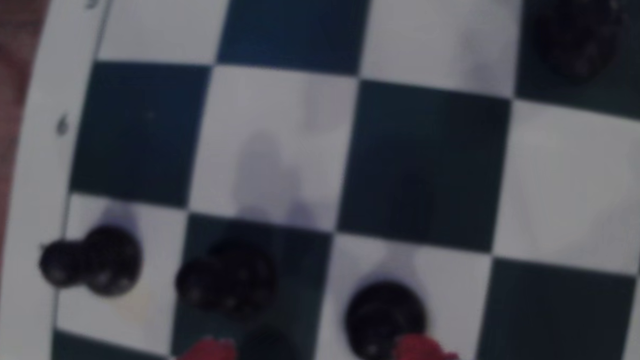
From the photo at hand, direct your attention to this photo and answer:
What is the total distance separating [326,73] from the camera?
154mm

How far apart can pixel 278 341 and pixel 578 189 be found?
0.254 ft

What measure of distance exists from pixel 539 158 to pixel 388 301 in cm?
4.8

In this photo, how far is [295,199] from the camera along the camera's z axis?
152 mm

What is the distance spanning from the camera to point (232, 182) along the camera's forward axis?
15.5 cm

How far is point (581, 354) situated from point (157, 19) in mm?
134

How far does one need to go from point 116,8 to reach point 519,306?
12.8 cm

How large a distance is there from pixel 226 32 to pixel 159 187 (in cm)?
4.2

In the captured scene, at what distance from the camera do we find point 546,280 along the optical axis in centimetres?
14.0

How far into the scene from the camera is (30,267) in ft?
0.534

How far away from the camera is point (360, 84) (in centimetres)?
15.2

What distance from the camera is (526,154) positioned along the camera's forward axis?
14.4 cm

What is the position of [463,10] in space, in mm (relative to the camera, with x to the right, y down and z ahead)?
(34, -41, 150)

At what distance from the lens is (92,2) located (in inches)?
6.61

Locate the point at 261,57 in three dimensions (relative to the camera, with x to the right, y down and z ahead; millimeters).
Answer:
(-14, -30, 157)

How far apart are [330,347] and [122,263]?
53mm

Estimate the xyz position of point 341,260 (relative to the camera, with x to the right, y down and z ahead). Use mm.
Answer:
(5, 18, 149)

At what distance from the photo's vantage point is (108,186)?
16.1cm
